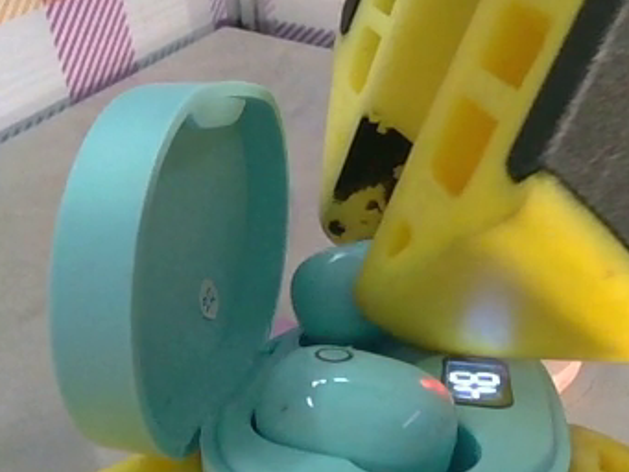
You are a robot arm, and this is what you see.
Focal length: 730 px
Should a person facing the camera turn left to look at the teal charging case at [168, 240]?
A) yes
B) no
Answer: B
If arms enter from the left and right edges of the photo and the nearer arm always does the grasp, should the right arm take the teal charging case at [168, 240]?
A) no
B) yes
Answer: A
